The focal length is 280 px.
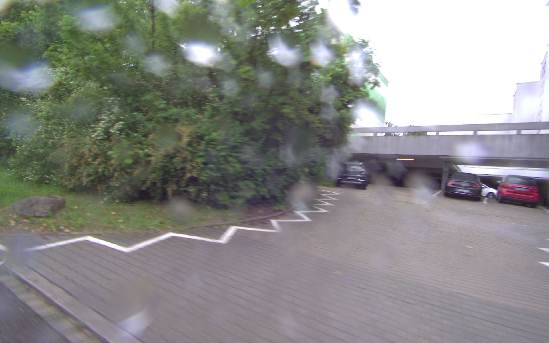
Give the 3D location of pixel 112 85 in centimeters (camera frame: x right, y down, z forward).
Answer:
(-428, -236, 739)

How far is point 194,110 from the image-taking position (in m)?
7.27

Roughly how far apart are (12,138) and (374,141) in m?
19.8

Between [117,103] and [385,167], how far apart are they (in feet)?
98.6

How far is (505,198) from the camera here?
49.6ft

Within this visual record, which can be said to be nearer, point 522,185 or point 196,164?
point 196,164

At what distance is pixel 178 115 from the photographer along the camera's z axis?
23.0 ft

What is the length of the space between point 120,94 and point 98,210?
2.93 meters

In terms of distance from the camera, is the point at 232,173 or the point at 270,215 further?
the point at 270,215

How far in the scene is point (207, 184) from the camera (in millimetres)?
6464

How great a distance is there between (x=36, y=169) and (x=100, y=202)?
2928 millimetres

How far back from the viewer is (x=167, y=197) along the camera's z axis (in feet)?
22.6

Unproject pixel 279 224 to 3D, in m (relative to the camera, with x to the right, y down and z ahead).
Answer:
(0.08, 1.04, 6.75)

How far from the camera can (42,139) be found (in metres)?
8.45

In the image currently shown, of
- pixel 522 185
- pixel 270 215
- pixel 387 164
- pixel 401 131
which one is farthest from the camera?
pixel 387 164

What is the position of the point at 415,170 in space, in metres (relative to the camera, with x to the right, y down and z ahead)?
(17.44, -1.03, 35.10)

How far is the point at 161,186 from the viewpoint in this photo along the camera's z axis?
6.52 meters

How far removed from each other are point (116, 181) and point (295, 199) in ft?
17.4

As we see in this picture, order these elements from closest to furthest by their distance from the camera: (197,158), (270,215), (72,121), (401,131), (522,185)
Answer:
(197,158), (270,215), (72,121), (522,185), (401,131)

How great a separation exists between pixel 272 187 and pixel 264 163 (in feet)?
5.05

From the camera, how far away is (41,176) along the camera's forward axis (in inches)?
320

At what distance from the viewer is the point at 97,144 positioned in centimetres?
668

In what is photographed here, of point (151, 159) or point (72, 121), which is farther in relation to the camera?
point (72, 121)
